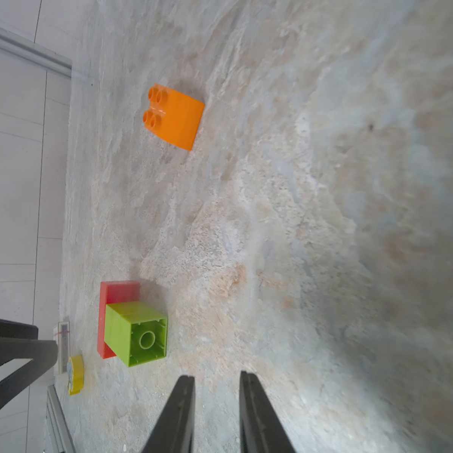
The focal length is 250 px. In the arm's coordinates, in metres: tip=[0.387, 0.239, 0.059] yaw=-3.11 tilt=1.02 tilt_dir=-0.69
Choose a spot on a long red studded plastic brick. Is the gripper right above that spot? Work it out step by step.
Long red studded plastic brick: at (117, 291)
Spot straight below the gripper: (286, 360)
Error right in the image ~ -0.172 m
Error up in the image ~ 0.022 m
Image right, in the arm's axes = (cos(yaw), sin(yaw)) = (cos(-3.11), sin(-3.11)) = (-1.000, -0.032)
Image up, in the arm's axes = (-sin(yaw), cos(yaw)) = (0.032, -1.000)
Move = error right * image right + error up * image up = -0.172 * (-1.000, -0.032) + 0.022 * (0.032, -1.000) = (0.173, -0.016) m
Target = tip + move = (0.387, 0.239) + (0.173, -0.016) = (0.560, 0.223) m
Length of the move = sqrt(0.173**2 + (-0.016)**2) = 0.174 m
Lined up (within 0.02 m)? 0.174 >= 0.02, so no
